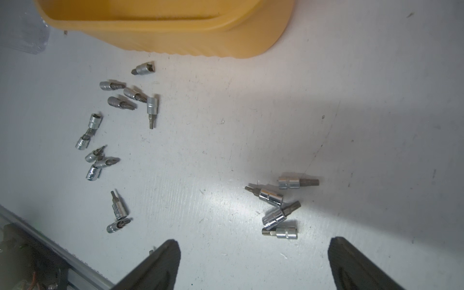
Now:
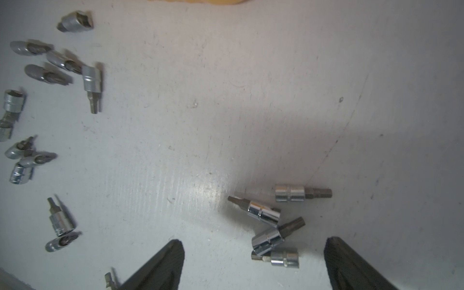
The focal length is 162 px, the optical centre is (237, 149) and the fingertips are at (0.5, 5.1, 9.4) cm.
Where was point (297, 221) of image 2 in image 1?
[295, 204]
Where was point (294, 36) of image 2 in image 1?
[290, 76]
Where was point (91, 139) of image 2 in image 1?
[146, 147]
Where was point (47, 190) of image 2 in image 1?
[110, 185]
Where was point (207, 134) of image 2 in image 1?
[230, 142]
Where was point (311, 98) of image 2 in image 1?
[302, 116]
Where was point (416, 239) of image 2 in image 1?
[383, 217]
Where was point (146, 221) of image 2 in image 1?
[182, 208]
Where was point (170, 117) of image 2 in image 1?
[205, 130]
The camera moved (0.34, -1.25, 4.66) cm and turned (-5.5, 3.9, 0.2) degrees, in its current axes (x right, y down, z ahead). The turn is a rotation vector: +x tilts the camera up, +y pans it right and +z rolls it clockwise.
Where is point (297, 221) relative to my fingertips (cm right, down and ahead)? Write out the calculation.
Match in image 1: (295, 204)
Lens distortion: small
Corrected for the turn = (295, 204) rotated by (5.5, -3.9, -0.2) degrees = (282, 186)
Parallax in y = 186 − 221 = -35 px
Pixels from centre = 186 − 149 = 37 px
Depth = (focal length × move down − pixels from centre × move ahead) / parallax = (162 × (-1.25) − 37 × 4.66) / (-35) = (-202.5 − 172.42) / (-35) = -374.92 / (-35) = 10.7 cm
Right of the camera ≈ 4.0 cm
Down from the camera ≈ 4.4 cm
From the fingertips = (right, down, depth) − fingertips = (4.0, 4.4, 10.7) − (0.5, 5.1, 9.4) = (3.5, -0.7, 1.3) cm
If I closed now, would that point be between the fingertips? maybe
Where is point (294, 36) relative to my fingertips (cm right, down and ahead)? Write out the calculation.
Match in image 1: (290, 76)
Lens distortion: small
Corrected for the turn = (290, 76) rotated by (5.5, -3.9, -0.2) degrees = (280, 58)
Parallax in y = 58 − 36 = 22 px
Pixels from centre = 58 − 149 = -91 px
Depth = (focal length × move down − pixels from centre × move ahead) / parallax = (162 × (-1.25) − (-91) × 4.66) / 22 = (-202.5 − (-424.06)) / 22 = 221.56 / 22 = 10.1 cm
Right of the camera ≈ 3.5 cm
Down from the camera ≈ -6.6 cm
From the fingertips = (right, down, depth) − fingertips = (3.5, -6.6, 10.1) − (0.5, 5.1, 9.4) = (3.0, -11.7, 0.7) cm
If I closed now, would that point be between the fingertips? no
